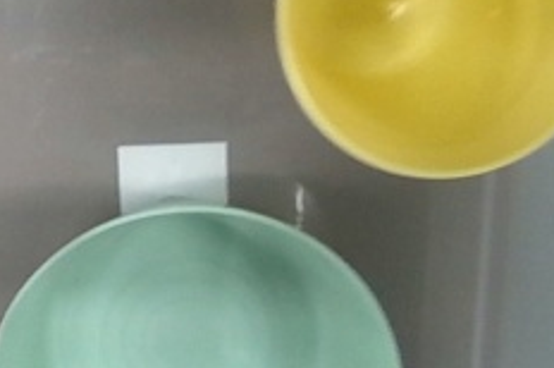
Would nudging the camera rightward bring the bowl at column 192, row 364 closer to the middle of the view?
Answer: no
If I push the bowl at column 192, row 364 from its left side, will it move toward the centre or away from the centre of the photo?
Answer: toward the centre
